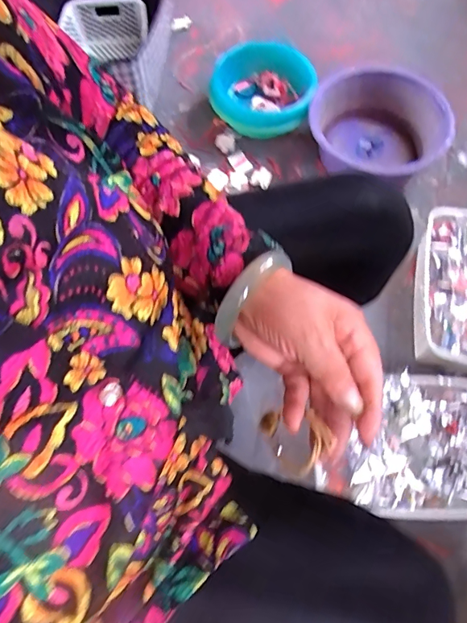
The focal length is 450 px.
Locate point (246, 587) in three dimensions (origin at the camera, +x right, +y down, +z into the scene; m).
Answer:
(0.011, 0.231, 0.378)

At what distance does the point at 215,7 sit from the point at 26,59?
1437 millimetres

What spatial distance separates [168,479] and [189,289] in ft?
0.46

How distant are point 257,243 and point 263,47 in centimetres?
94.0

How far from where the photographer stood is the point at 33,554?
19.7cm

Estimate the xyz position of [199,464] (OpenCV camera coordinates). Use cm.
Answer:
(-2.6, 11.9, 34.9)

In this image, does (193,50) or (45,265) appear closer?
(45,265)

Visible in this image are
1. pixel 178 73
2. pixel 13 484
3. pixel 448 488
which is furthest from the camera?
pixel 178 73

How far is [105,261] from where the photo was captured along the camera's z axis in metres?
0.24

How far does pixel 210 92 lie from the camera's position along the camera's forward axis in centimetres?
101.7

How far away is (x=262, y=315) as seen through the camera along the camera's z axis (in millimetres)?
283

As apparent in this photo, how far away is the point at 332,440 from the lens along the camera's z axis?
287mm

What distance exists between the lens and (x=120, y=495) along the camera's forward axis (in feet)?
0.78

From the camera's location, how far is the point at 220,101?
1.00 metres

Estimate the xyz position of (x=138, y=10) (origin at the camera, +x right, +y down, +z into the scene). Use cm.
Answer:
(-24.9, -78.4, 117.6)

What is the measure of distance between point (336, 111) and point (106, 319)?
3.613 feet

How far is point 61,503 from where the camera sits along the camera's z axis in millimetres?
207

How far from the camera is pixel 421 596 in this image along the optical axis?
14.03 inches

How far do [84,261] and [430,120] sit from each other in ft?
3.32

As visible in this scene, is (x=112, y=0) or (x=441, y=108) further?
(x=112, y=0)

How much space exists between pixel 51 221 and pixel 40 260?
0.02 m

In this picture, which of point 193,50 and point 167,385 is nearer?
point 167,385

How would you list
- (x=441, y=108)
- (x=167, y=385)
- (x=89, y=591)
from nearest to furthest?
1. (x=89, y=591)
2. (x=167, y=385)
3. (x=441, y=108)
